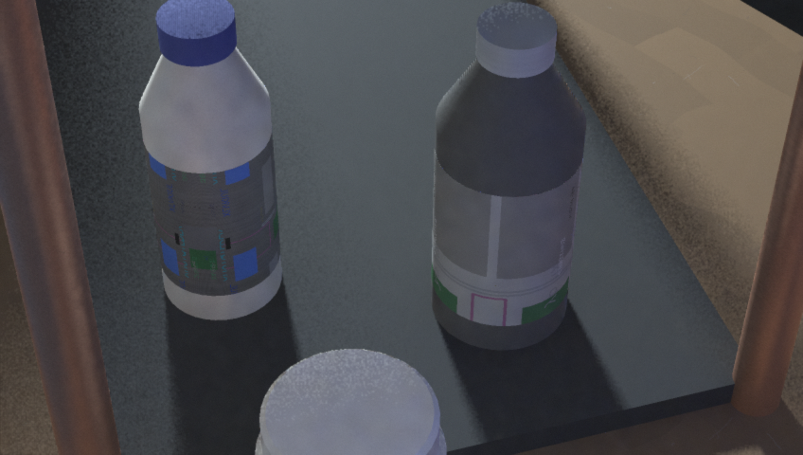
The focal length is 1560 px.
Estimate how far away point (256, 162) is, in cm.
62.6
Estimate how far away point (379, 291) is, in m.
0.687
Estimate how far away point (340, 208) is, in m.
0.727
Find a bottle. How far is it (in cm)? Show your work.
Location: (506, 186)
Edges: (433, 172), (580, 180)
Size in the image = √((580 - 433)² + (180 - 172)²) = 147 px
True size ≈ 5.8 cm
Depth = focal length × true size / size in the image = 1560 × 5.8 / 147 = 61.6 cm
